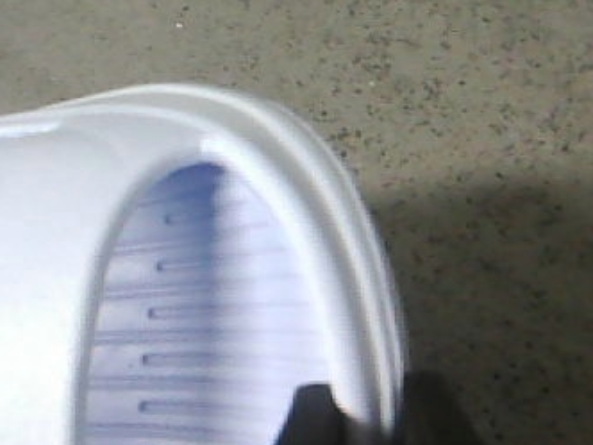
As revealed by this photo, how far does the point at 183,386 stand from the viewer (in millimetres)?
157

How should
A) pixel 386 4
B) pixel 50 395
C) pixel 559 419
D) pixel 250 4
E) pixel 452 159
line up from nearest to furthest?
pixel 50 395 → pixel 559 419 → pixel 452 159 → pixel 386 4 → pixel 250 4

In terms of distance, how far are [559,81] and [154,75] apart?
239mm

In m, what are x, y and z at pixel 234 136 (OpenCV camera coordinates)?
(-0.010, -0.014, 0.140)

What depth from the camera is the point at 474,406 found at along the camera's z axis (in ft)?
0.853

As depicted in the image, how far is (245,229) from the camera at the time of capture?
0.150 m

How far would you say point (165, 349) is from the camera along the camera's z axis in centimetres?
15.7

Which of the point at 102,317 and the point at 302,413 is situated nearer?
the point at 302,413

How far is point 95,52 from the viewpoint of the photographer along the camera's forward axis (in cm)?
51.3

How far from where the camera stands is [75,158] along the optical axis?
5.70 inches

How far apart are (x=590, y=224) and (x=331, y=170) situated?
14.7cm

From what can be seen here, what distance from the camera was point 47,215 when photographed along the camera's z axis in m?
0.138

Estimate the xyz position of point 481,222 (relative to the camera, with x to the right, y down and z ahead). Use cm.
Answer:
(6.1, 0.0, 28.4)

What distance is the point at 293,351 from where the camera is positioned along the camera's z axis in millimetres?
147

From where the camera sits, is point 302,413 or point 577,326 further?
point 577,326

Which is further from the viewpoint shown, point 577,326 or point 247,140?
point 577,326

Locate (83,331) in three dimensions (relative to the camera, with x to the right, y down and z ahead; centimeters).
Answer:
(-3.1, 1.6, 13.1)

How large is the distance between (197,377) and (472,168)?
166mm

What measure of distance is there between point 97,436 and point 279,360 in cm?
3.4

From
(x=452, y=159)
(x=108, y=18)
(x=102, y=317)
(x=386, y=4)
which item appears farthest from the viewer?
(x=108, y=18)

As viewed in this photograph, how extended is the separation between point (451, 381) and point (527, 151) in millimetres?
80

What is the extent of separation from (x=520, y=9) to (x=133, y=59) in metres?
0.242

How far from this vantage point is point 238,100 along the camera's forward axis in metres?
0.154
